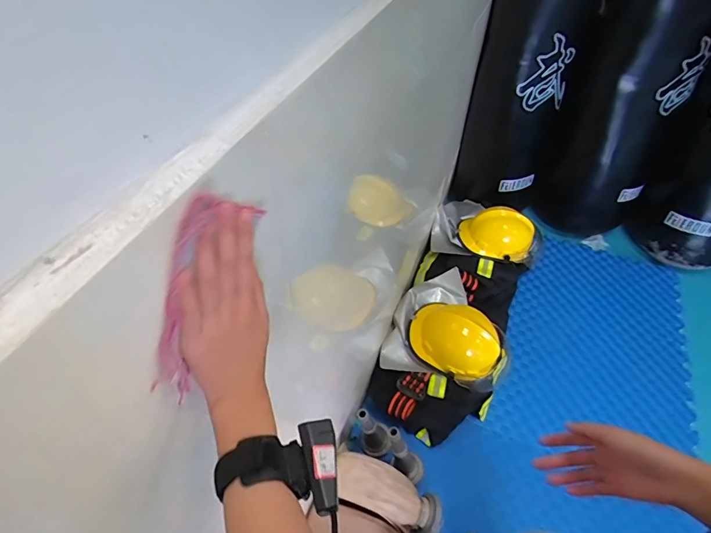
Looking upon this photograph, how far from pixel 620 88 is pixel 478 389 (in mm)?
1184

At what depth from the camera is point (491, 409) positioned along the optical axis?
4.603 feet

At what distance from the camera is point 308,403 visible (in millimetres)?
1339

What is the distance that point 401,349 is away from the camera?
4.706 ft

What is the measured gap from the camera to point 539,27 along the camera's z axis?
1421mm

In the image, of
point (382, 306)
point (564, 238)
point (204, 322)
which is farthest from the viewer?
point (564, 238)

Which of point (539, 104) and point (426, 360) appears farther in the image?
point (539, 104)

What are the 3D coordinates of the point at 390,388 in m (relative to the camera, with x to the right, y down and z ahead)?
(0.112, 0.388, 1.361)

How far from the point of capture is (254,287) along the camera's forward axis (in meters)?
0.38

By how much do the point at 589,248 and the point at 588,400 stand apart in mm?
777

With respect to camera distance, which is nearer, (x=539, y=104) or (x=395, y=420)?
(x=395, y=420)

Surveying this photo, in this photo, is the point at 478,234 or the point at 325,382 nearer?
the point at 325,382

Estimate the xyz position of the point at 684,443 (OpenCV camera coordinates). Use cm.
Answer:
(105.2, 56.5, 136.5)

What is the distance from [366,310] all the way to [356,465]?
20.01 inches

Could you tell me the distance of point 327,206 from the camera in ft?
6.14

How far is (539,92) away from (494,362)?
1017 mm

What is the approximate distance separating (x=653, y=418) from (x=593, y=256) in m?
0.73

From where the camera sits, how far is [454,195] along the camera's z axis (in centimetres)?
215.4

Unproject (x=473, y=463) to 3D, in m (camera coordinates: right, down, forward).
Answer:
(0.358, 0.595, 1.293)

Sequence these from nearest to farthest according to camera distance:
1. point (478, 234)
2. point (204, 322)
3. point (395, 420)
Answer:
point (204, 322) → point (395, 420) → point (478, 234)

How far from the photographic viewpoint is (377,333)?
1436 mm

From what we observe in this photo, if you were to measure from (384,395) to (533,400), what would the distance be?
513mm

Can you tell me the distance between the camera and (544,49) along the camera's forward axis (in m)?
1.47
